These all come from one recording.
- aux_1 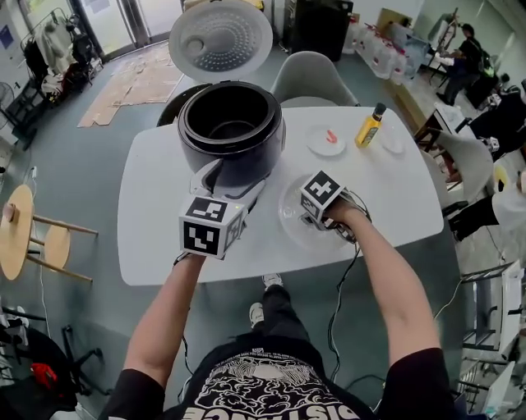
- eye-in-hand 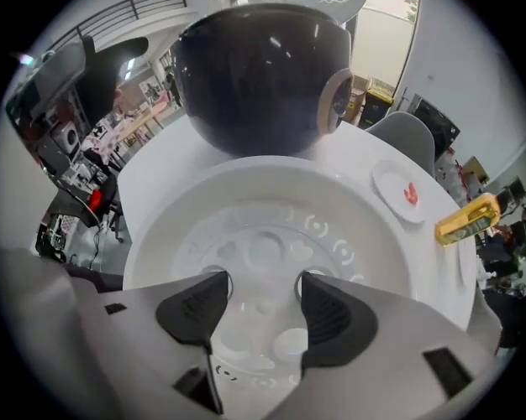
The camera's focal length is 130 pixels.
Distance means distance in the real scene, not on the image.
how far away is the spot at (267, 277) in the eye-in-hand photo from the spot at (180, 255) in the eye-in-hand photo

about 7.6 cm

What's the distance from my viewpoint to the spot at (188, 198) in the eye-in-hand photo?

about 9.5 cm

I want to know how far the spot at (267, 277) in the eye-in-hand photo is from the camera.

about 9.3 cm

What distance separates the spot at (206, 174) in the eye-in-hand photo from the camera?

about 9.6 cm

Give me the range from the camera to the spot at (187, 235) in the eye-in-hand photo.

about 10.0 cm

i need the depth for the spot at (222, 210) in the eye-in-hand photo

about 10.5 cm

